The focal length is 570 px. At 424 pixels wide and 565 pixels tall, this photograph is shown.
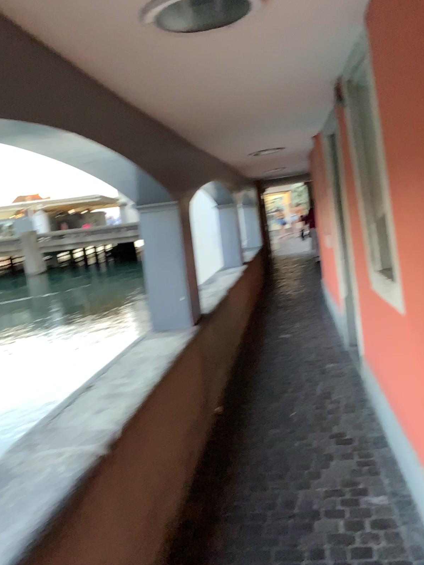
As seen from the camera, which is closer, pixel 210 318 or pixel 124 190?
pixel 124 190

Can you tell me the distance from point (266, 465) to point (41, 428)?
1.37 m

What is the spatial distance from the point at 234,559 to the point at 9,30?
2086 mm

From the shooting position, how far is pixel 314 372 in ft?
15.2

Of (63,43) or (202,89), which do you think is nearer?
(63,43)

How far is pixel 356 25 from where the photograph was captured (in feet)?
6.95

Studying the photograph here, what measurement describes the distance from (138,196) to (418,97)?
218 cm

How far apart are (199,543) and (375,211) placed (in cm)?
160

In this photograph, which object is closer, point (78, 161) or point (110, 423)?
point (110, 423)

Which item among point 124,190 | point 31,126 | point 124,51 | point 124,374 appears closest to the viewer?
point 31,126

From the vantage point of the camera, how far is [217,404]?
4.18m

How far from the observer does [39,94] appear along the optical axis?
6.20ft

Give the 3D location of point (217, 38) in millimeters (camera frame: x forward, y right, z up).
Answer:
(2046, 22, 877)

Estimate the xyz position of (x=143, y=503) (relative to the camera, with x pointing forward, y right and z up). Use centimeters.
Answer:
(235, -28, -91)

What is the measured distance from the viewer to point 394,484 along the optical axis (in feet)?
8.71

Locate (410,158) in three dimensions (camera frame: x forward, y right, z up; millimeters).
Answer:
(1577, 548, 342)

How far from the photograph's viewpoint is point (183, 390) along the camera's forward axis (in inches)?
132

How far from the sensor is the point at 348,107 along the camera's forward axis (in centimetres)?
258

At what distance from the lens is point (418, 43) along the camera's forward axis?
1378mm

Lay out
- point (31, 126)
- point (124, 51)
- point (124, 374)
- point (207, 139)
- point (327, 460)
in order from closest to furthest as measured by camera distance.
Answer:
point (31, 126)
point (124, 51)
point (124, 374)
point (327, 460)
point (207, 139)

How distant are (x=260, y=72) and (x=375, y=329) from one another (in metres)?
1.34

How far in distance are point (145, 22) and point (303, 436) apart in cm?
252

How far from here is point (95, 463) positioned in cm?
191
